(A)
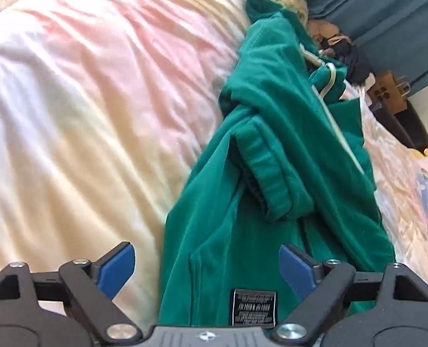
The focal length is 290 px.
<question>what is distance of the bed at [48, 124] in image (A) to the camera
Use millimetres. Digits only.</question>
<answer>202</answer>
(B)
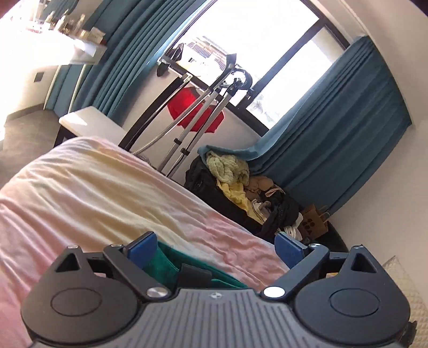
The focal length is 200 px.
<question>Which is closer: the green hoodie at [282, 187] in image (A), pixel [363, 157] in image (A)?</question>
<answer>green hoodie at [282, 187] in image (A)</answer>
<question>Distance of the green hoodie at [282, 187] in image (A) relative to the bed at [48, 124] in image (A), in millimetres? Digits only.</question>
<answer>242</answer>
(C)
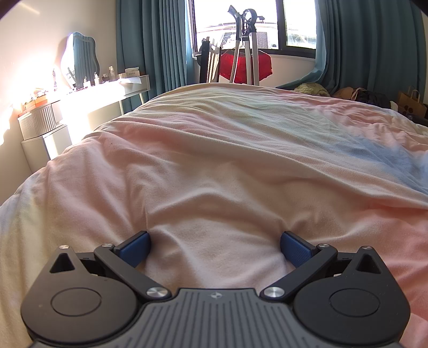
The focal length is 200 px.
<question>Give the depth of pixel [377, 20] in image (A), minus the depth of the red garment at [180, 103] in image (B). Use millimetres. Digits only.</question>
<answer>523</answer>
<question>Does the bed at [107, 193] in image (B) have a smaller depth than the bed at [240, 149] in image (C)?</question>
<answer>no</answer>
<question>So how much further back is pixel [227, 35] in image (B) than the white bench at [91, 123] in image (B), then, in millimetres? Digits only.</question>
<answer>407</answer>
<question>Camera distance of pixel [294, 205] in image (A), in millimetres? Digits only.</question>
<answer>326</answer>
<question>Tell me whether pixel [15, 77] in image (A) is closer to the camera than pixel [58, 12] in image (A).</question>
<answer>yes</answer>
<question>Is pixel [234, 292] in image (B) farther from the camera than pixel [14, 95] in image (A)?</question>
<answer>no</answer>
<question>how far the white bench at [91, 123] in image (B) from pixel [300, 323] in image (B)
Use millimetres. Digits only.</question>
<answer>1228</answer>
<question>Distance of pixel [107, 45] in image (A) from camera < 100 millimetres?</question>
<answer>no</answer>
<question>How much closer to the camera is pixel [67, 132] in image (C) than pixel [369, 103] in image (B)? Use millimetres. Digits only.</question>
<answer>488</answer>
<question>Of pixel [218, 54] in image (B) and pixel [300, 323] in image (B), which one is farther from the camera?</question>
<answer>pixel [218, 54] in image (B)</answer>
